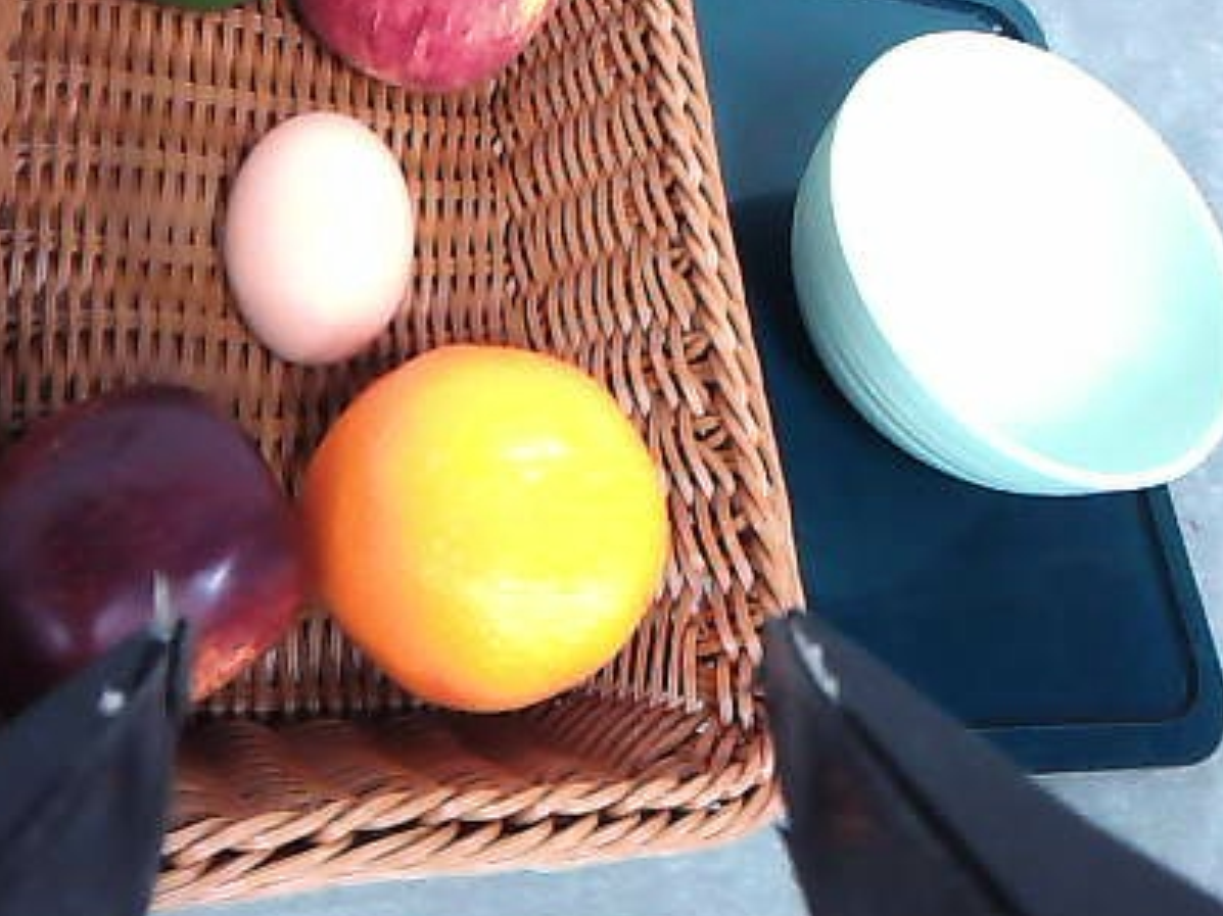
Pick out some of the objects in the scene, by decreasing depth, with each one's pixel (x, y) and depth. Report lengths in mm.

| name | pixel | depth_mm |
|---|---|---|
| pink egg | [320, 212] | 310 |
| orange fruit | [488, 528] | 271 |

